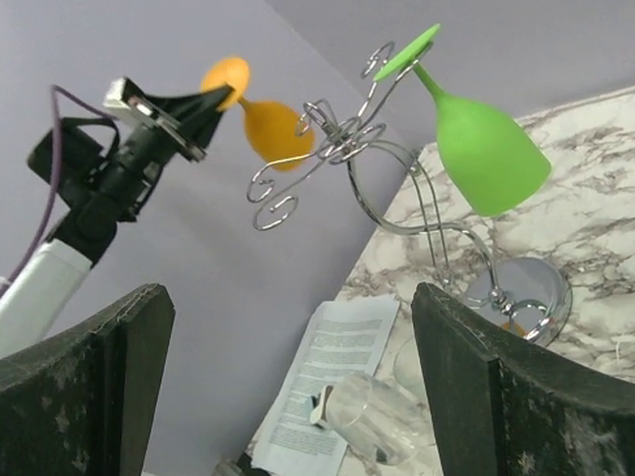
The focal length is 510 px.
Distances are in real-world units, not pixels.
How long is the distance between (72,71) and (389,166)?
0.642 meters

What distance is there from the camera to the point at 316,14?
3.102 ft

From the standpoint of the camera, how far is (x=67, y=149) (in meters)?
0.561

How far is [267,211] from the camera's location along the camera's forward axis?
3.137ft

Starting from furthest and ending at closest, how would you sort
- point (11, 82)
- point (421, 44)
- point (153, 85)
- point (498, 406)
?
point (153, 85) → point (11, 82) → point (421, 44) → point (498, 406)

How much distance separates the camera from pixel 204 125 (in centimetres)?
61.0

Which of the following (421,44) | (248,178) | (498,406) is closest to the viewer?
(498,406)

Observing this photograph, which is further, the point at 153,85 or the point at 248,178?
the point at 248,178

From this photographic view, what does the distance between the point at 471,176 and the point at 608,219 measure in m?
0.261

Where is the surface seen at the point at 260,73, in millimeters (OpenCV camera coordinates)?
(-109, -312, 962)

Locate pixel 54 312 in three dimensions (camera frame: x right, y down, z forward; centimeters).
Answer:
(-27.4, 7.7, 52.5)

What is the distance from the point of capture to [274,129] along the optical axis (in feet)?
2.216

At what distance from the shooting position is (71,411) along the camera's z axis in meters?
0.088

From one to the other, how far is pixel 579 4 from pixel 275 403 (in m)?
0.759

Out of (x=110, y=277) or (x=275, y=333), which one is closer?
(x=110, y=277)

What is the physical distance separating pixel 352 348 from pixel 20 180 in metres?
0.571

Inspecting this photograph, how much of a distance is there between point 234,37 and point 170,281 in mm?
462

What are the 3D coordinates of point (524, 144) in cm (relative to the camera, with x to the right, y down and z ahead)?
(18.6, -8.4, 45.9)

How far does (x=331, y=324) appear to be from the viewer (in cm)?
91.2

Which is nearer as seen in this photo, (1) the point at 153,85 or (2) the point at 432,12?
(2) the point at 432,12

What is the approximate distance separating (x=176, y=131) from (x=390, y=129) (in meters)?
0.637

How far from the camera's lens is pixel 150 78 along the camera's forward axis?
857 millimetres

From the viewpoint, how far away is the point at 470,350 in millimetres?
95
